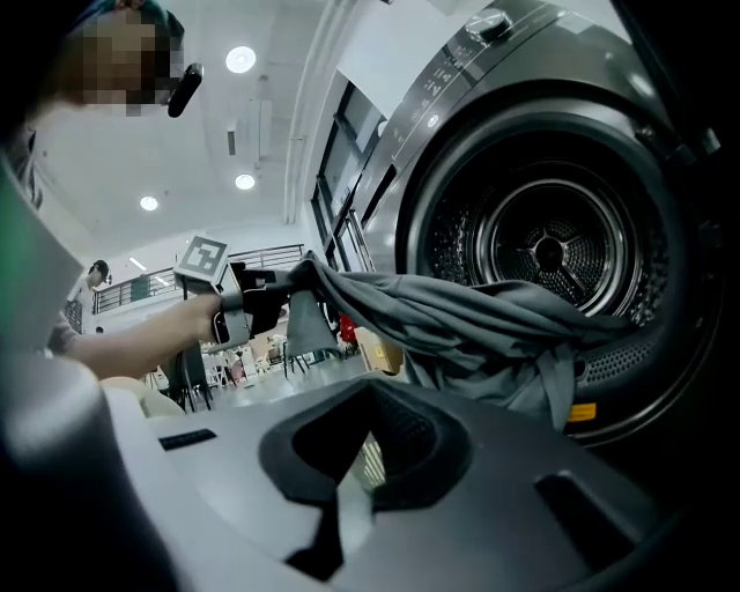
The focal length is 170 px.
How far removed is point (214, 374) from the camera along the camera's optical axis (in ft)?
10.881

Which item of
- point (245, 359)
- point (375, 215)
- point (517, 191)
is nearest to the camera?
point (375, 215)

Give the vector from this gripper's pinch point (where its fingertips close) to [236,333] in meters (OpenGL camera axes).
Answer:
(-0.166, 0.001, -0.084)

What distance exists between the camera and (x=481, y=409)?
0.059 meters

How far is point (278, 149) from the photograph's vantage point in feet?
11.617

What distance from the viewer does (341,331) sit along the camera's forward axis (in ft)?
10.133

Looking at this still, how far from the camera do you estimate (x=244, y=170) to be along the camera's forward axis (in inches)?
141.30

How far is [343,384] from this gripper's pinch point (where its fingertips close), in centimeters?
1.5

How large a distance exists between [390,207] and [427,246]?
4.19 inches

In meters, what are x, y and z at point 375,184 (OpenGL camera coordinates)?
(0.012, 0.243, -0.352)

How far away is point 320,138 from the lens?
3.172 meters

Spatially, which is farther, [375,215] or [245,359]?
[245,359]

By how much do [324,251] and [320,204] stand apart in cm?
136.7

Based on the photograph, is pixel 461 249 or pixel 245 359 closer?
pixel 461 249

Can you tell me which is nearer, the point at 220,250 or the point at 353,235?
the point at 220,250

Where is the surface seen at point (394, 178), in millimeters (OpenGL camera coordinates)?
(46, 214, -290)

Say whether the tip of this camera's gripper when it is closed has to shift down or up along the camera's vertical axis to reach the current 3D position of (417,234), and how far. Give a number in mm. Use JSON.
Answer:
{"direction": "up", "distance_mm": 161}

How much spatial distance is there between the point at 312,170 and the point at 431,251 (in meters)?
5.119

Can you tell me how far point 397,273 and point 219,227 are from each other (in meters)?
6.979

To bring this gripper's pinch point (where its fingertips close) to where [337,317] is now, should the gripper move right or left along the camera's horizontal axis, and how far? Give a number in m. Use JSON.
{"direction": "left", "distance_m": 0.612}

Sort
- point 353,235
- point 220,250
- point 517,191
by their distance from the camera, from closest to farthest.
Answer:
point 220,250, point 517,191, point 353,235

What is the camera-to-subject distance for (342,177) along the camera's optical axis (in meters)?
3.160

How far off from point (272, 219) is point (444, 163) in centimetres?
679.0

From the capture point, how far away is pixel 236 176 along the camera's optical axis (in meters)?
3.593

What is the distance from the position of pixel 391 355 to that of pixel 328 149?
4666mm

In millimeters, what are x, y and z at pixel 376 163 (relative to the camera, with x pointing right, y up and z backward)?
(14, 285, -331)

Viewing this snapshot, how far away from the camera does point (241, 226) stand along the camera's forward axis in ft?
16.109
